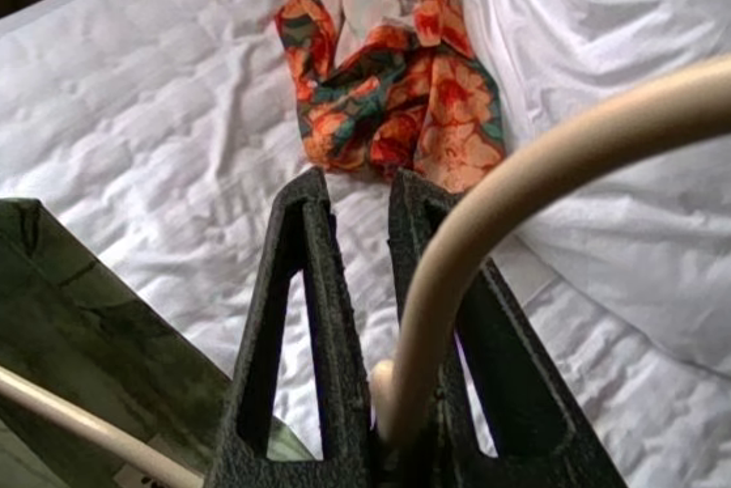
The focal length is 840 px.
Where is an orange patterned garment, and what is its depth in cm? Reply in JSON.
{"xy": [398, 105], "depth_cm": 96.8}
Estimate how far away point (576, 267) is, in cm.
97.4
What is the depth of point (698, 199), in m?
0.882
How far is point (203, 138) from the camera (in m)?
0.995
